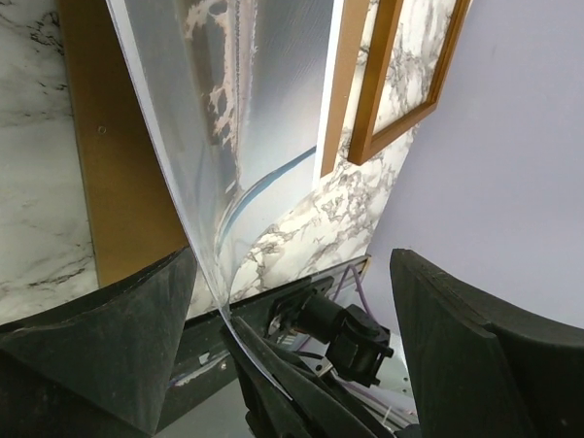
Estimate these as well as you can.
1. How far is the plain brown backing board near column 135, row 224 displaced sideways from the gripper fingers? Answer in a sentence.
Measured sideways from the fingers, the position of the plain brown backing board near column 135, row 224 is 10.9 cm left.
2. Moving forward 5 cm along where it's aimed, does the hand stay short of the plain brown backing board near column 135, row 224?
yes
